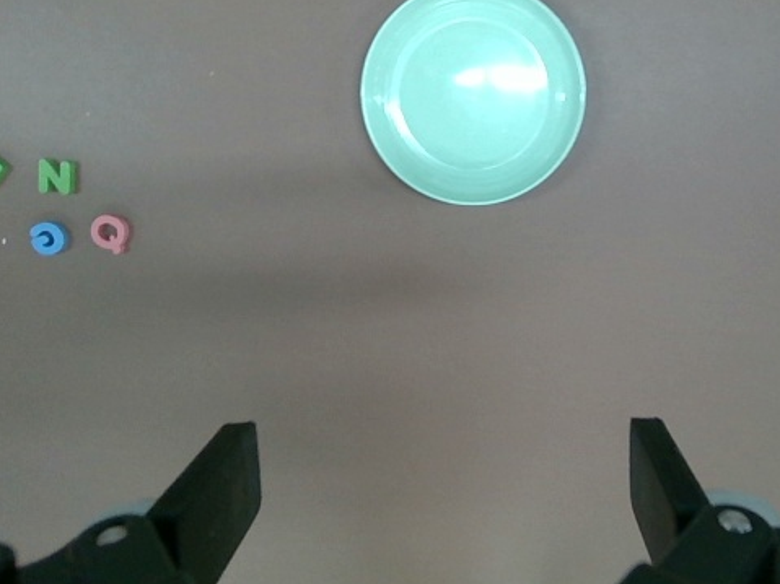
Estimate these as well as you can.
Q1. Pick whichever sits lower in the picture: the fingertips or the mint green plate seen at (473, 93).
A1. the fingertips

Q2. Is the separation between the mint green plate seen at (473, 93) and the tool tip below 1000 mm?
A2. yes

